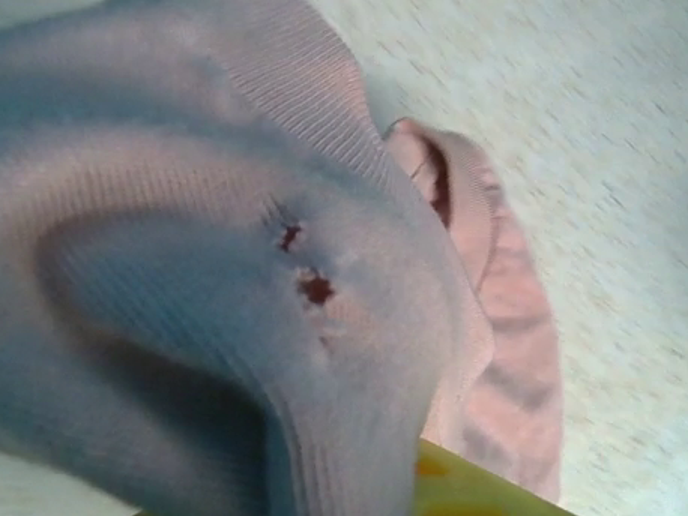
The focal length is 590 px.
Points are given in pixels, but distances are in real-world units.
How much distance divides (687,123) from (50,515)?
40.6 centimetres

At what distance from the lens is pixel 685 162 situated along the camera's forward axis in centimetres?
36.6

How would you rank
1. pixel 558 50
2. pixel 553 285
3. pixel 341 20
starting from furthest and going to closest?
pixel 558 50, pixel 553 285, pixel 341 20

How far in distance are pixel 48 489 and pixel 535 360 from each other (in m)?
0.21

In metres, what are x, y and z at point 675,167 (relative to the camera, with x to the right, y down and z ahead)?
(0.207, -0.057, 0.361)

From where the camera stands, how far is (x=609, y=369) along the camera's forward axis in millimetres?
312

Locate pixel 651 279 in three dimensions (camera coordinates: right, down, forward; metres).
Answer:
(0.178, 0.013, 0.335)

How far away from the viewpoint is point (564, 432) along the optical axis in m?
0.29

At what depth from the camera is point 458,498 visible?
0.07 metres

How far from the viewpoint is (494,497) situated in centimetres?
7.1

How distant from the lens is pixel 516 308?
0.28 meters

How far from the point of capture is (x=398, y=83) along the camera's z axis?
28.8cm

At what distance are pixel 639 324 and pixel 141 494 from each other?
12.79 inches

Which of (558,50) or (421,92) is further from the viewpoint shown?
(558,50)

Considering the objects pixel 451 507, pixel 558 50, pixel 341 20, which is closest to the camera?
pixel 451 507

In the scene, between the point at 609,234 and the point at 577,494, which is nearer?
the point at 577,494

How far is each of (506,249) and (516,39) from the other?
12.7 centimetres

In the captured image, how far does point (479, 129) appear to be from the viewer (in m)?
0.30

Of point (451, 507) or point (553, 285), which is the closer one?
point (451, 507)

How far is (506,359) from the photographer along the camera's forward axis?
26.9 centimetres

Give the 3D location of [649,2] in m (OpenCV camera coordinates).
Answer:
(0.201, -0.168, 0.378)

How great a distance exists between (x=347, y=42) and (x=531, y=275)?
0.474ft

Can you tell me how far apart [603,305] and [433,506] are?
0.28 meters
